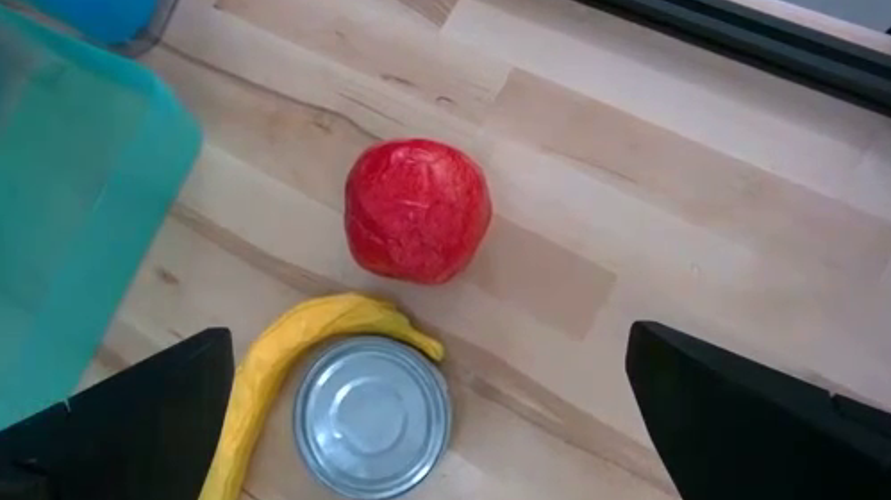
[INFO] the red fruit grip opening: 7.4 centimetres
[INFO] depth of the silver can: 31.0 centimetres
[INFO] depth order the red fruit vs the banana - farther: The banana
